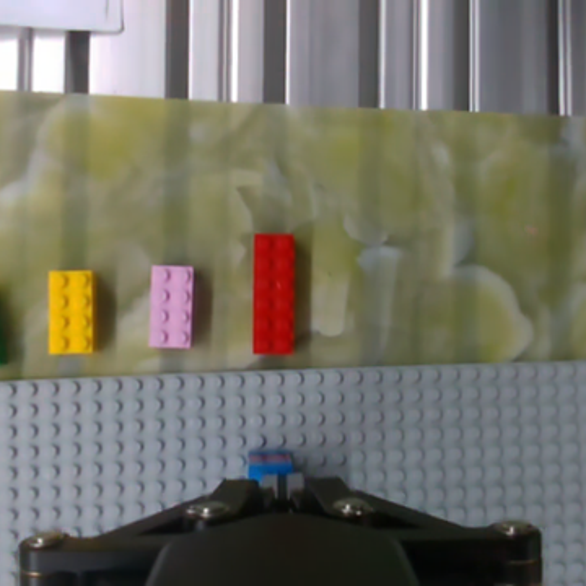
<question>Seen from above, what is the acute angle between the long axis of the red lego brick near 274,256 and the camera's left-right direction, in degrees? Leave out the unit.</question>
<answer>90</answer>
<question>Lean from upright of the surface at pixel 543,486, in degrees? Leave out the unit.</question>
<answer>89</answer>
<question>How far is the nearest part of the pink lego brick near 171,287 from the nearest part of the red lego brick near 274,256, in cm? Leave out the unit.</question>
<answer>2.4</answer>
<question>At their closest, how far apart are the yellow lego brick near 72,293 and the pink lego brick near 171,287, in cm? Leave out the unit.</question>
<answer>2.0</answer>
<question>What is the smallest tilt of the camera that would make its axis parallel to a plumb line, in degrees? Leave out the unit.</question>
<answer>5</answer>
